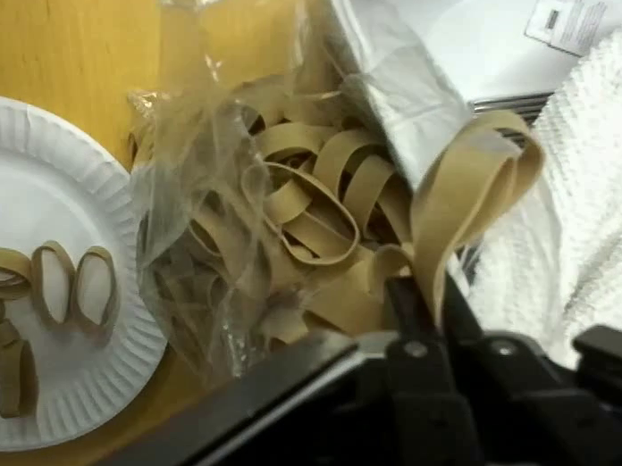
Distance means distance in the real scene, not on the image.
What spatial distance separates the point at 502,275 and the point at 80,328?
27.1 centimetres

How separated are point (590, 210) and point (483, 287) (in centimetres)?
6.4

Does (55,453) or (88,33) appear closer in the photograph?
(88,33)

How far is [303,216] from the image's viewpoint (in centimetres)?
25.5

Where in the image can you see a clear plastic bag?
(222, 288)

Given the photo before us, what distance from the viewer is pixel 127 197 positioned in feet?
1.272

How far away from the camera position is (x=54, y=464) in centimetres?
44.3

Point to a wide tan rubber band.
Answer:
(460,187)

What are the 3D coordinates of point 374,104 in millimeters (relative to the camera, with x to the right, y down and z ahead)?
(23, -47, 241)

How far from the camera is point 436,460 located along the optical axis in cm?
8.9

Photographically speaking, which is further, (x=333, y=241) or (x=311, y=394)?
(x=333, y=241)

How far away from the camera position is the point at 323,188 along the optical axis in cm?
25.1

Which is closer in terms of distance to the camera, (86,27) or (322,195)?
(322,195)

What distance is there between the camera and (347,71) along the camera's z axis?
247 millimetres

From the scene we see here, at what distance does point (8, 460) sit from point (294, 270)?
0.307 m

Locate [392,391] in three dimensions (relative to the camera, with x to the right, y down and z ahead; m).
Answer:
(0.014, 0.027, 0.111)

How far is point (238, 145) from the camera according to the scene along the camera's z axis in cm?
25.3

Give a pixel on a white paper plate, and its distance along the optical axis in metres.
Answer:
(89,409), 0.421 metres

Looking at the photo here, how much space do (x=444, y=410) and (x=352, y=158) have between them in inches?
6.68

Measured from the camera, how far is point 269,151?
25.8cm
